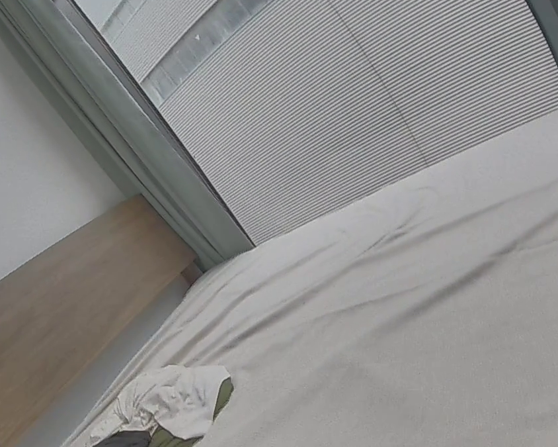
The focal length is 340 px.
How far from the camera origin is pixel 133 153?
4.490 ft

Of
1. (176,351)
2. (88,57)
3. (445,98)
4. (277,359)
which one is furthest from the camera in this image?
(88,57)

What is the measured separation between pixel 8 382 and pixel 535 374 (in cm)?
114.5

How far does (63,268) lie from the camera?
1.04 m

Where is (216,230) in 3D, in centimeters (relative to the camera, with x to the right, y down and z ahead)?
(-26.2, 2.6, 144.3)

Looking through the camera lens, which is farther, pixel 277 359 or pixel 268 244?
pixel 268 244

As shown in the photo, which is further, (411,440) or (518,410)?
(411,440)

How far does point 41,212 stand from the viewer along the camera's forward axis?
114.3cm

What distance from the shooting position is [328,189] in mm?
1335

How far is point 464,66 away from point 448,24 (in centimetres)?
14.1

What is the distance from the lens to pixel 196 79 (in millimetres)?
1362

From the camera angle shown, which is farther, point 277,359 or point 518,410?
point 277,359

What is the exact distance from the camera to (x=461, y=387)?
29.1 cm

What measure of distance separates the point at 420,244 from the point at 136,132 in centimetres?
115.1

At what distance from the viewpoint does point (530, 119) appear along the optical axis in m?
1.01

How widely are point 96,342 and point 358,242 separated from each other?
2.872ft

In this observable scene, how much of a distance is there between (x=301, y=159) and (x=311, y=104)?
20.9cm

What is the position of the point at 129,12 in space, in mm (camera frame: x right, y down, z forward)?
(-604, -935, 1333)

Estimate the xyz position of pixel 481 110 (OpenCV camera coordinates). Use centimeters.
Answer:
(66.0, -39.2, 106.2)

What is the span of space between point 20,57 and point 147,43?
24.62 inches

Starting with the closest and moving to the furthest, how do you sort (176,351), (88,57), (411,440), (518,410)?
(518,410)
(411,440)
(176,351)
(88,57)

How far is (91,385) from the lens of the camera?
94.7 cm

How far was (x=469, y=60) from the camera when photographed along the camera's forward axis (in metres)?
1.03
